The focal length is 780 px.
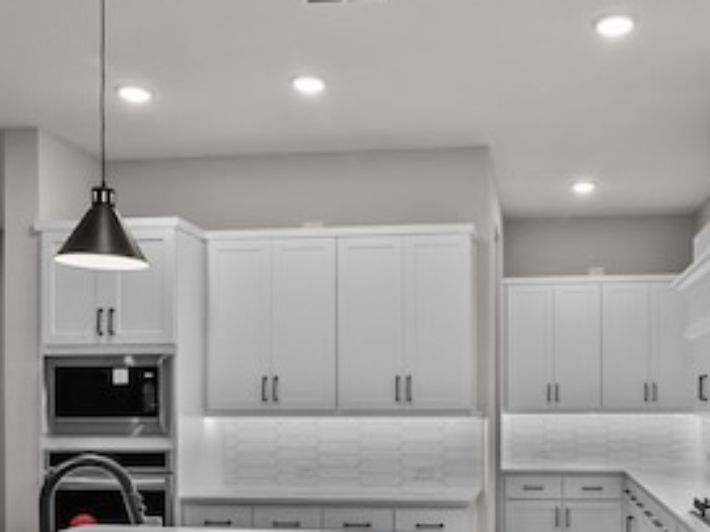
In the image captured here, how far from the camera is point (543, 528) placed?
5562mm

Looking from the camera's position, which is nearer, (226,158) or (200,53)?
(200,53)

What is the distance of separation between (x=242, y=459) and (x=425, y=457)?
1.16 metres

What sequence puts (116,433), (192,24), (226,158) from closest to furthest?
1. (192,24)
2. (116,433)
3. (226,158)

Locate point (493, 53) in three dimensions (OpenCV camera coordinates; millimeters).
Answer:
(630, -917, 3526)

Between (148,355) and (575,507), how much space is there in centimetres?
329

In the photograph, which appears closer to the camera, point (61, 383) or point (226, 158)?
point (61, 383)

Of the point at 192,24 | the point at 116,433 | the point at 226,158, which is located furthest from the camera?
the point at 226,158

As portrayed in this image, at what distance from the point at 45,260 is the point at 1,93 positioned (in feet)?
2.83

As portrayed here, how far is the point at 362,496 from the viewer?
159 inches

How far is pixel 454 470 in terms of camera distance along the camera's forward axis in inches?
179

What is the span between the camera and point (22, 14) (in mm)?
3442

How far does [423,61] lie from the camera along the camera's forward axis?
3.64 meters

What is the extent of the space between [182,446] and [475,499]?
1.63m

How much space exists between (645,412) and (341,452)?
2.51 meters

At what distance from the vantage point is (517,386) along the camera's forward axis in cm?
597

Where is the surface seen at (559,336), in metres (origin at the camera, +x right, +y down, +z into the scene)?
(1.62, 0.56, 5.95)

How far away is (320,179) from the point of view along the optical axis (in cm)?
494

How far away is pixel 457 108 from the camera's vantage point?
4.18 meters

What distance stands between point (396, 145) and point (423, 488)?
2.03 metres

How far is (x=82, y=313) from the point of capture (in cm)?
445

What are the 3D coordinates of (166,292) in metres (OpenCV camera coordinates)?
(-0.99, 0.17, 4.38)
